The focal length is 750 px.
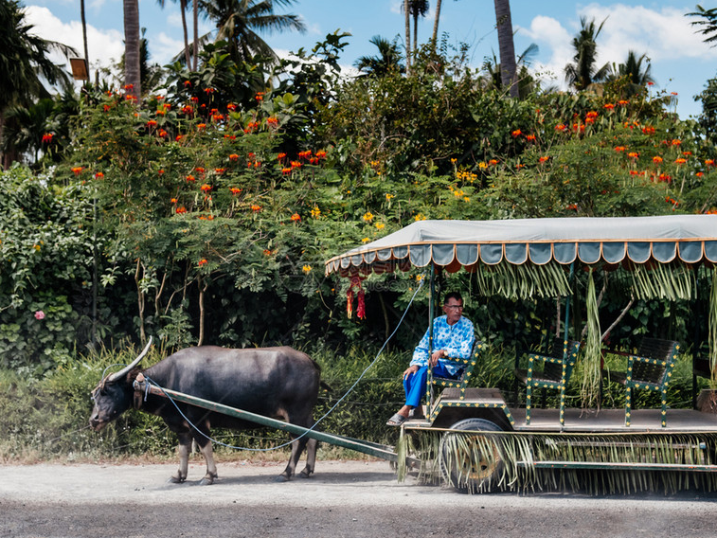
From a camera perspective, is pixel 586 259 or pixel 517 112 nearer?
pixel 586 259

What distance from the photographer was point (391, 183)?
10333mm

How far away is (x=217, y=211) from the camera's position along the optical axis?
30.5ft

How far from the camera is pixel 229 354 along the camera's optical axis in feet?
24.0

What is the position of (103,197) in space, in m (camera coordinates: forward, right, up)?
(9.50, -3.22, 0.90)

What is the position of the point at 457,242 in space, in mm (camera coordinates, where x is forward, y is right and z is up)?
(6144, 809, 212)

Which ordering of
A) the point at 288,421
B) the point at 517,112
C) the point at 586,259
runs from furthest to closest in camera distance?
the point at 517,112
the point at 288,421
the point at 586,259

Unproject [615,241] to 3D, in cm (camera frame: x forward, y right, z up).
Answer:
(601, 204, 22)

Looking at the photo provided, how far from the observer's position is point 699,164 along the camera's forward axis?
11.3 m

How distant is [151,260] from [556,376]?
5.09 metres

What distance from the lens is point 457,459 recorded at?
20.8 ft

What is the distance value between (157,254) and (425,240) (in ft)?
13.9

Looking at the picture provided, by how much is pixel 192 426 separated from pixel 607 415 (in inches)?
153

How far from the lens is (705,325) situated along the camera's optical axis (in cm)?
943

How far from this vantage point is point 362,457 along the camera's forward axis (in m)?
8.51

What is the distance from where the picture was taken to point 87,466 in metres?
7.99

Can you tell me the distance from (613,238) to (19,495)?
17.9ft

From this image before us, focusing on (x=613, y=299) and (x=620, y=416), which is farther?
(x=613, y=299)

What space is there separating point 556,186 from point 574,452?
3.96 metres

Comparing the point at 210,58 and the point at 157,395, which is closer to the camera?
the point at 157,395

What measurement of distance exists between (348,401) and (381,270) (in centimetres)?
168

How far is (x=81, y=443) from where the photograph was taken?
27.4 feet

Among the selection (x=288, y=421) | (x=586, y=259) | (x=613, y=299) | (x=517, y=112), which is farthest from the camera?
(x=517, y=112)
